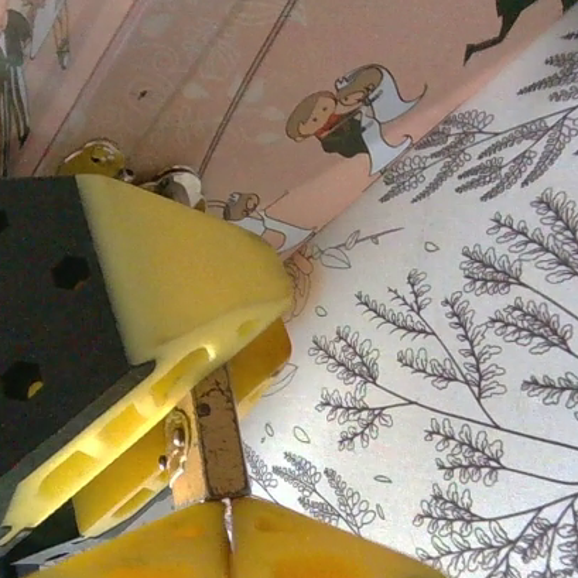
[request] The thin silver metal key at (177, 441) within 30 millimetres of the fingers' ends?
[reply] yes
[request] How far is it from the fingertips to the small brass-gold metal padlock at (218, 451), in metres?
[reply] 0.013 metres
